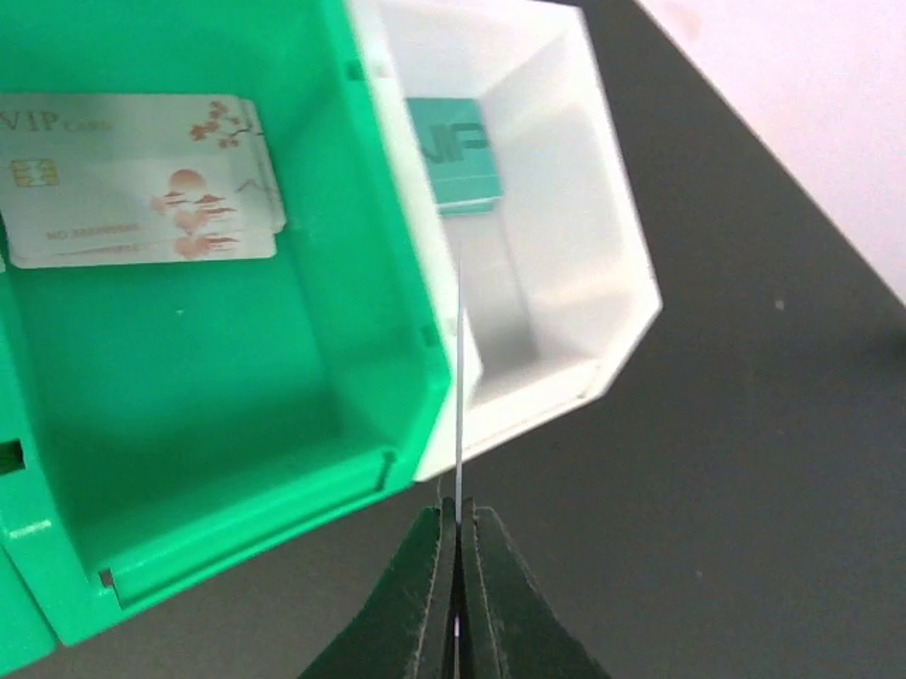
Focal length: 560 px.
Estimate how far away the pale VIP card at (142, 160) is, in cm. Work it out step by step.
Real span ≈ 6.4 cm
Edges: (142, 94), (142, 263)
Span in the image = 263 − 94 = 169 px
Distance = focal length × real span ÷ span in the image = 560 × 6.4 ÷ 169 = 21.2 cm
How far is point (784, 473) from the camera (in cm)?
45.0
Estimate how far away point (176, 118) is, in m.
0.210
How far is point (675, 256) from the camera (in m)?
0.405
